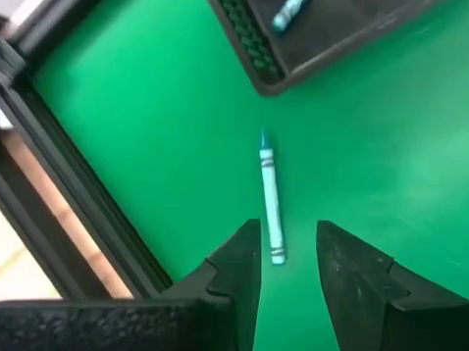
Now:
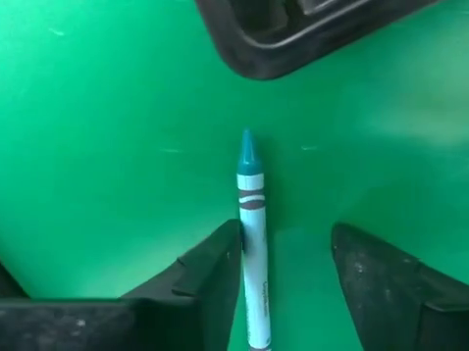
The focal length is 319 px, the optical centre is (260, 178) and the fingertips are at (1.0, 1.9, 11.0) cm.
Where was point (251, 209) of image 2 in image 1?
[267, 167]
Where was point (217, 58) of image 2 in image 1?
[248, 84]
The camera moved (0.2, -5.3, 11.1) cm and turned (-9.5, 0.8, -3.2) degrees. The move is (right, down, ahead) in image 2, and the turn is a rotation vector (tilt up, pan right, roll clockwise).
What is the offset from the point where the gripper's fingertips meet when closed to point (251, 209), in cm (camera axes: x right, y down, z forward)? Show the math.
Match in image 1: (267, 167)
Lens distortion: small
Without the rotation = (267, 167) rotated by (9.5, -0.8, 3.2) degrees = (265, 114)
Parallax in y = 114 - 209 = -95 px
Pixels from centre = 114 - 178 = -64 px
Depth = (focal length * move down - pixels from centre * move ahead) / parallax = (319 * (-5.3) - (-64) * 11.1) / (-95) = (-1690.7 - (-710.4)) / (-95) = -980.3 / (-95) = 10.3 cm
Right of the camera = (x - centre x) * depth / focal length = (251 - 260) * 10.3 / 319 = -0.3 cm
Down from the camera = (y - centre y) * depth / focal length = (209 - 178) * 10.3 / 319 = 1.0 cm
Offset = (right, down, depth) - fingertips = (-0.3, 1.0, 10.3) - (1.0, 1.9, 11.0) = (-1.3, -0.9, -0.7) cm
Between the fingers? maybe
